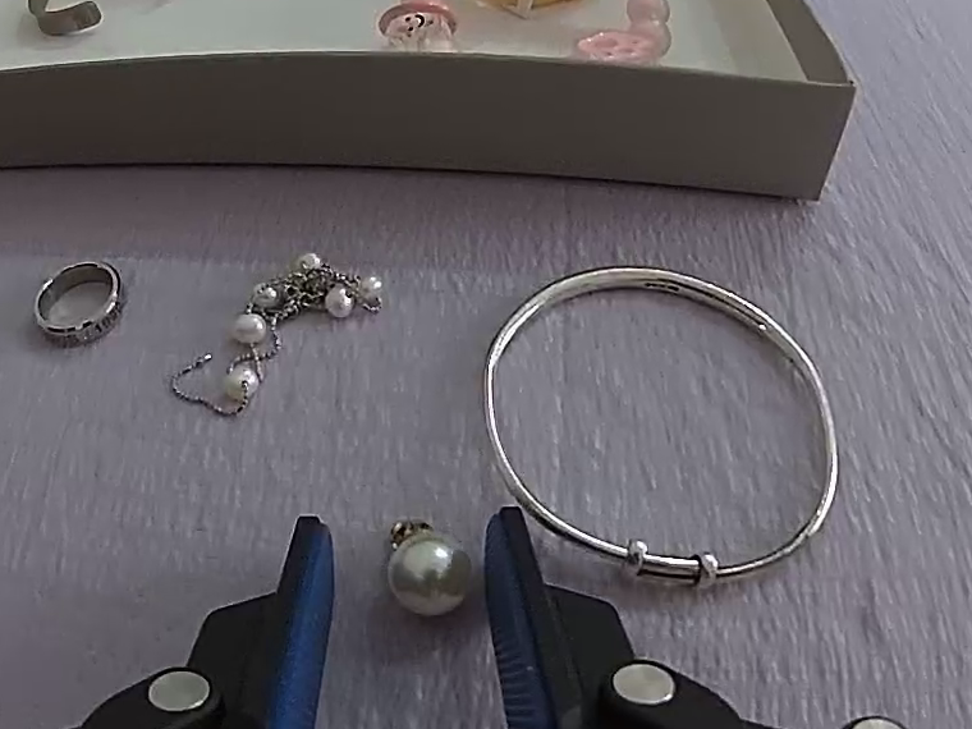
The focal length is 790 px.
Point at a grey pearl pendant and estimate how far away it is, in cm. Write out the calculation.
Pixel: (429, 574)
Endpoints: (424, 617), (435, 529)
Apparent span = sqrt((435 - 424)**2 + (617 - 529)**2) = 89 px
True span ~ 1.4 cm
Depth = focal length * true span / apparent span = 790 * 1.4 / 89 = 12.4 cm
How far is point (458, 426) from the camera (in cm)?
14.6
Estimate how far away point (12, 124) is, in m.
0.189
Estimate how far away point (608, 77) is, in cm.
16.1
